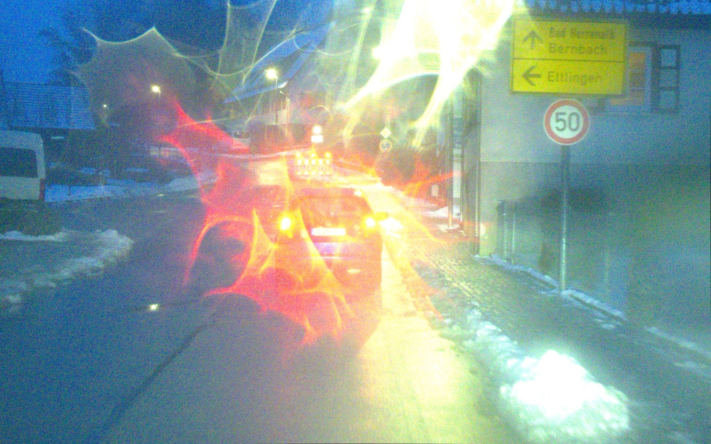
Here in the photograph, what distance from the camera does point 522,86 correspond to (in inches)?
640

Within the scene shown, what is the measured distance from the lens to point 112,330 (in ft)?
43.1

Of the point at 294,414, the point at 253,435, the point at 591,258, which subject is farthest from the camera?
the point at 591,258

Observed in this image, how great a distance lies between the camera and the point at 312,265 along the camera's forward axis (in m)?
18.9

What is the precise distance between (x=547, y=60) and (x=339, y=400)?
8152 millimetres

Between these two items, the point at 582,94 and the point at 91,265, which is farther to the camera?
the point at 91,265

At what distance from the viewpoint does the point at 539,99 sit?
16275mm

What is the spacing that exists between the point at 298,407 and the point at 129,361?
2.80 m

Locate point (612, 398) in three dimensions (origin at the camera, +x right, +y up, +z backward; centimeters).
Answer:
(160, -111, -780)

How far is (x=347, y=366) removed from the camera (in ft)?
36.0

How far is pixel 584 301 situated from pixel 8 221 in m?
16.1

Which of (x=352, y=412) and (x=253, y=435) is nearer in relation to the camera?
(x=253, y=435)

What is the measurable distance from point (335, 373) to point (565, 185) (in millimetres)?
6581

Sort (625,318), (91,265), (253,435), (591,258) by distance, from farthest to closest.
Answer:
(91,265) > (591,258) > (625,318) > (253,435)

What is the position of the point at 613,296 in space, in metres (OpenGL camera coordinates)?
(3.01, -0.91, -14.67)

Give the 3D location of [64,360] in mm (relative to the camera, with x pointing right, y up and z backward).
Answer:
(-2584, -1272, -11373)

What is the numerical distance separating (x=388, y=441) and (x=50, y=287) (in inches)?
477

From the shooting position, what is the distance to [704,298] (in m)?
11.8

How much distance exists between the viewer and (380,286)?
18925mm

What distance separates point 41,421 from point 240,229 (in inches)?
413

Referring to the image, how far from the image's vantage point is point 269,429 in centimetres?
819

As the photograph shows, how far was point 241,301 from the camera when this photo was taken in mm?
17319

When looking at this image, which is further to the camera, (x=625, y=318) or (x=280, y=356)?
(x=625, y=318)
